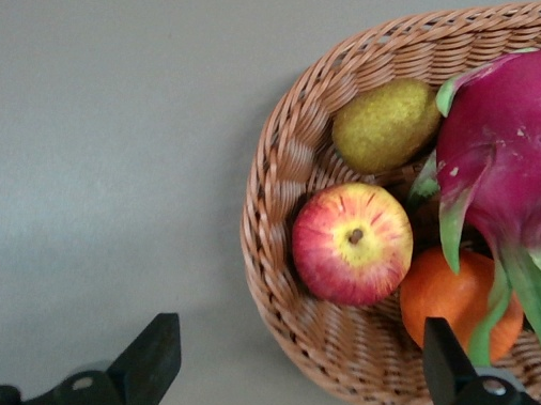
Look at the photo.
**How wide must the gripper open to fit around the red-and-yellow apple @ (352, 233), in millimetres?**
That'd be about 66mm.

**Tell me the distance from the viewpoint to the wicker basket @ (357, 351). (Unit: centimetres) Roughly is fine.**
About 25cm.

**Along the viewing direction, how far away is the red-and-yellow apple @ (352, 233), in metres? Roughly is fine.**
The red-and-yellow apple @ (352, 233) sits about 0.23m away.

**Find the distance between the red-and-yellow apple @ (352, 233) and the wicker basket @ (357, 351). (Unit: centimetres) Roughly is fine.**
It comes to 8cm.

